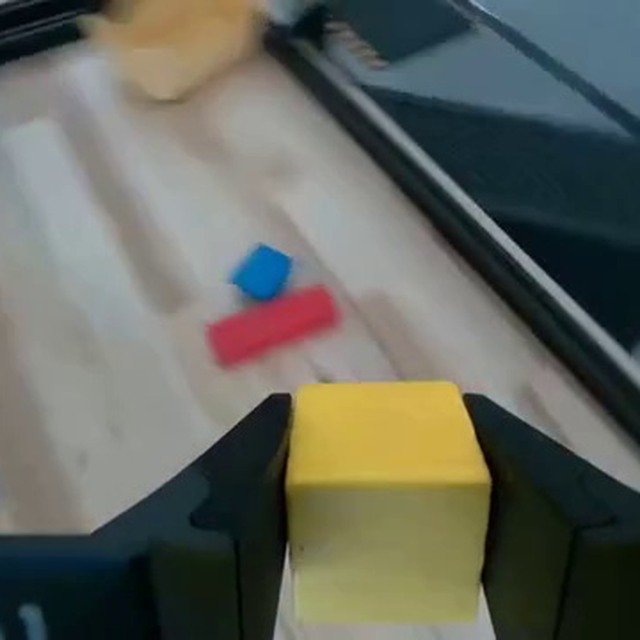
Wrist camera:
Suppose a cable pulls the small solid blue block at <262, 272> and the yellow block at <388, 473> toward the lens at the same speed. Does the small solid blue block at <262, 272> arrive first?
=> no
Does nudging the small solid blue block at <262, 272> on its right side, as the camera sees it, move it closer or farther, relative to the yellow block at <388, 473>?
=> farther
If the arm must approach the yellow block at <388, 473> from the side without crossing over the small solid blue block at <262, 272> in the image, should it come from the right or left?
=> right
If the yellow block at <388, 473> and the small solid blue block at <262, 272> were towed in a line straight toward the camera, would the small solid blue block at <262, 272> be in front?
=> no
